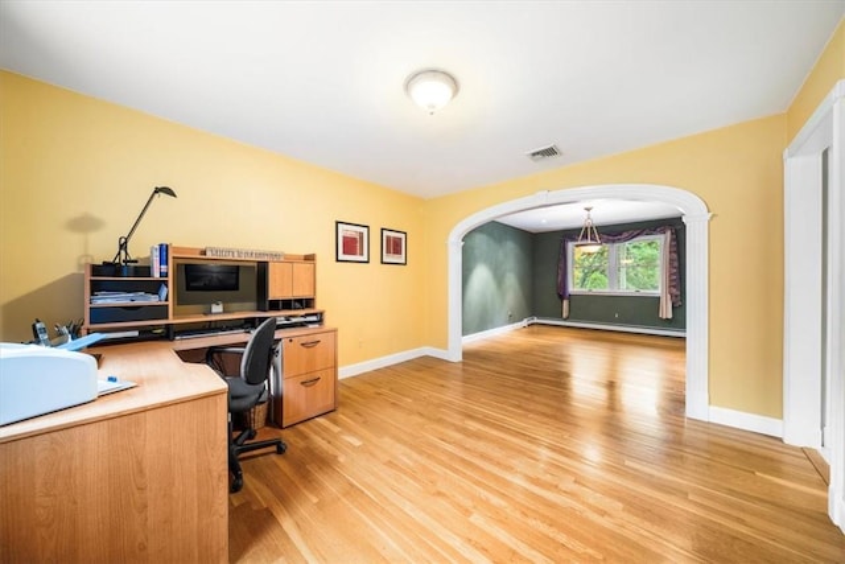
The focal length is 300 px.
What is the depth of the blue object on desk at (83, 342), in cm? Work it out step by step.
Opposite edges: (60, 349), (104, 333)
Actual size ≈ 22.2 cm
Size in the image = √((104 − 60)² + (349 − 333)²) = 47 px
Distance = focal length × actual size ÷ size in the image = 300 × 22.2 ÷ 47 = 141.7 cm
